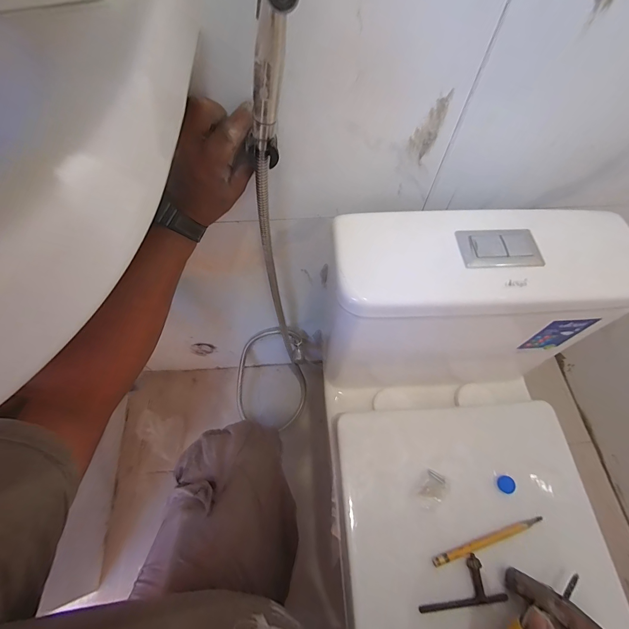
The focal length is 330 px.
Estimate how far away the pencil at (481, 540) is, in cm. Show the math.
Opposite edges: (433, 564), (541, 517)
True span across the view: about 15.1 cm
Span in pixels = sqrt((541 - 433)^2 + (564 - 517)^2) = 118 px
Distance from the camera = focal length * true span / span in pixels = 330 * 15.1 / 118 = 42.2 cm
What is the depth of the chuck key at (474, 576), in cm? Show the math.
Opposite edges: (475, 555), (419, 612)
True span across the view: about 9.8 cm
Span in pixels = sqrt((475 - 419)^2 + (612 - 555)^2) = 80 px
Distance from the camera = focal length * true span / span in pixels = 330 * 9.8 / 80 = 40.4 cm
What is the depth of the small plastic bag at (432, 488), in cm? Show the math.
Opposite edges: (439, 473), (423, 506)
True span across the view: about 5.0 cm
Span in pixels = sqrt((439 - 423)^2 + (506 - 473)^2) = 37 px
Distance from the camera = focal length * true span / span in pixels = 330 * 5.0 / 37 = 44.6 cm
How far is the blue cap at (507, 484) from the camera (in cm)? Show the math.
Opposite edges: (506, 474), (506, 494)
True span across the view: about 2.7 cm
Span in pixels = 494 - 474 = 20 px
Distance from the camera = focal length * true span / span in pixels = 330 * 2.7 / 20 = 44.6 cm
